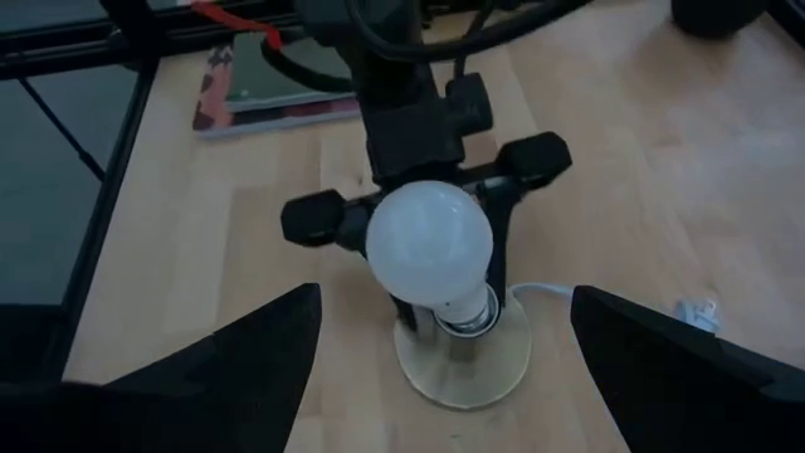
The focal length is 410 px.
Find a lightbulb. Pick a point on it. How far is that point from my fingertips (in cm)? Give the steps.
Where the fingertips would meet: at (446, 299), depth ≈ 10.9 cm
Lightbulb: at (429, 233), depth ≈ 17.9 cm
Forward = object depth - fingertip depth = 17.9 - 10.9 = 7.0 cm
Right of the fingertips ≈ -0.1 cm
Down from the fingertips ≈ -1.7 cm
Straight-line distance = sqrt(forward^2 + right^2 + down^2) = sqrt(7.0^2 + (-0.1)^2 + (-1.7)^2) = 7.2 cm
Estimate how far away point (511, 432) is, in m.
0.270
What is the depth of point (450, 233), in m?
0.179
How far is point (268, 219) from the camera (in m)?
0.373
